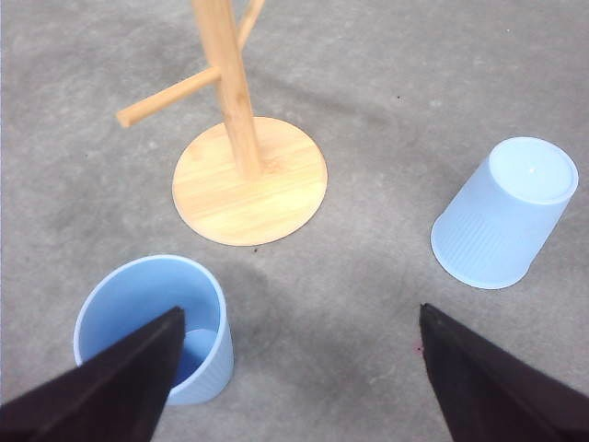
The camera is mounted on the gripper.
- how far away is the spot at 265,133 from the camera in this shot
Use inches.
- Depth: 16.7 inches.
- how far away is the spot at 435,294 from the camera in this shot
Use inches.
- Depth: 13.6 inches.
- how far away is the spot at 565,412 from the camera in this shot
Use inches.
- Depth: 2.8 inches.
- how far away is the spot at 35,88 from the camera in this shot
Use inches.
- Depth: 19.4 inches.
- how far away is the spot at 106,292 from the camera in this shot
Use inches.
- Depth: 9.8 inches.
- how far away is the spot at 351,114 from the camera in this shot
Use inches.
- Depth: 17.9 inches.
